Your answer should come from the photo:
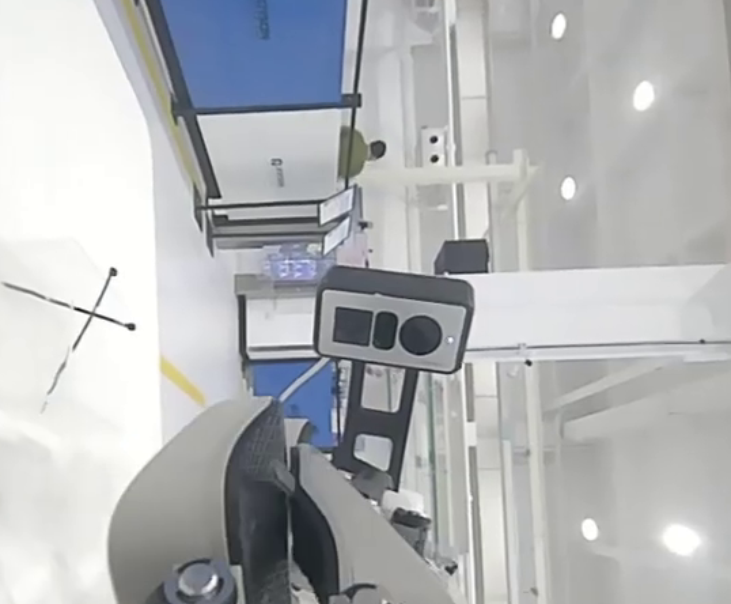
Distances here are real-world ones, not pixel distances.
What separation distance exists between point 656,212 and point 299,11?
2.582m

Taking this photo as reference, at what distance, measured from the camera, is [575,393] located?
196.30 inches

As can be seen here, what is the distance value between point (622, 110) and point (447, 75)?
4.674 feet

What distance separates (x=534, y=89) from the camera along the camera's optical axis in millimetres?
5643

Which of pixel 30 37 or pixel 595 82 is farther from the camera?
pixel 595 82

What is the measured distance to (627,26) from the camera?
469.1 centimetres

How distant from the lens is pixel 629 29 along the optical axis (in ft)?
15.305

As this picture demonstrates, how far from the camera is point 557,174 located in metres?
5.318

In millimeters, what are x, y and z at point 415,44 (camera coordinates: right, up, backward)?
(345, 1935, -5482)

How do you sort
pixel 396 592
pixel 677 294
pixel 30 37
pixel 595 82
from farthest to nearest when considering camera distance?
pixel 595 82 → pixel 677 294 → pixel 30 37 → pixel 396 592

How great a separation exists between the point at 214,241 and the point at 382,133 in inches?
69.33

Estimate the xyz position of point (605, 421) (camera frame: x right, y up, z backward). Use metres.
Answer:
(1.762, -0.908, -4.693)

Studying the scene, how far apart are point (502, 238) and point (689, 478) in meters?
2.550

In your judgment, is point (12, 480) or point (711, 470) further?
point (711, 470)

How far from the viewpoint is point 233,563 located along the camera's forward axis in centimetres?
9.1

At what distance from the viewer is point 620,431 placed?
4.515 metres

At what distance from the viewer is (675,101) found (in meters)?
4.232
